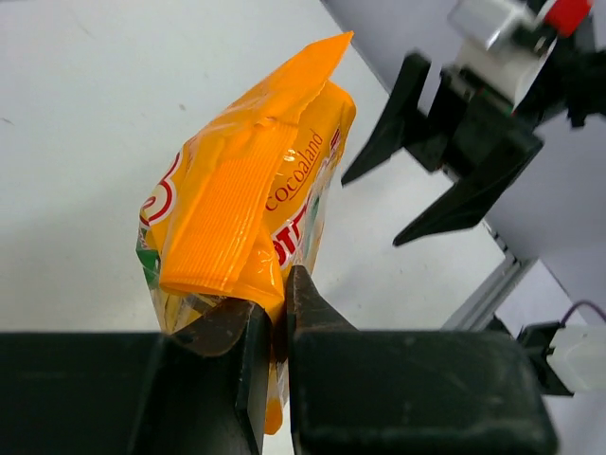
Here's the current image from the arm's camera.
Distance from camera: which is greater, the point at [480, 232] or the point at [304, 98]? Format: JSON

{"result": "point at [480, 232]"}

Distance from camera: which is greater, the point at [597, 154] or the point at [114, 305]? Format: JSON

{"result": "point at [597, 154]"}

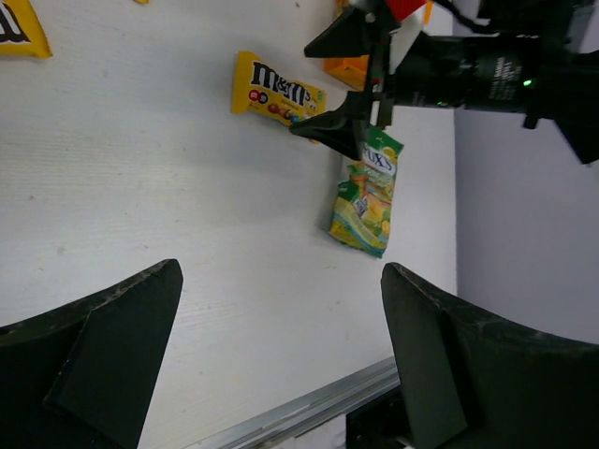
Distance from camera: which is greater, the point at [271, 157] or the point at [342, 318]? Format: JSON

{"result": "point at [342, 318]"}

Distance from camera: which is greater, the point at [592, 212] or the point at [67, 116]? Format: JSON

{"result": "point at [592, 212]"}

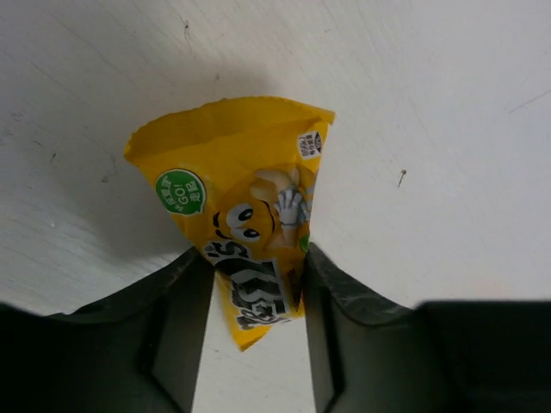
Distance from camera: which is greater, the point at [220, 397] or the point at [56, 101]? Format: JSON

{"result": "point at [220, 397]"}

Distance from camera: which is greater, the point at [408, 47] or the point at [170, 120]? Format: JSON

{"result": "point at [408, 47]"}

